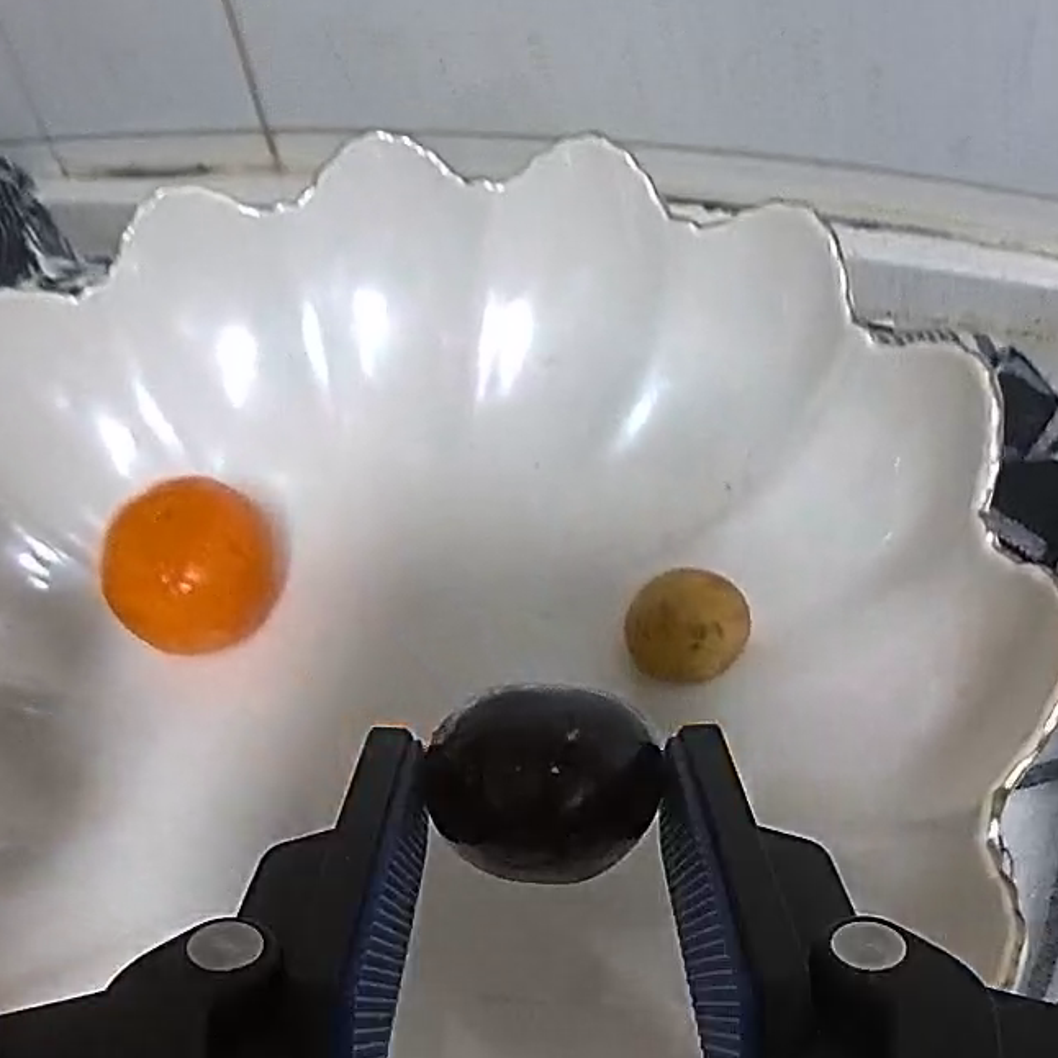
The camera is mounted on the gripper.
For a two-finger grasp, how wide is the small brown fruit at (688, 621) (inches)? 1.1 inches
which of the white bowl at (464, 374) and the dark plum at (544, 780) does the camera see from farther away the white bowl
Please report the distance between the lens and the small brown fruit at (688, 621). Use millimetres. 212 millimetres
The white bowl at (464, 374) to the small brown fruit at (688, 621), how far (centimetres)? 10.2 centimetres
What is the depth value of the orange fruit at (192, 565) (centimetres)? 22.5 centimetres
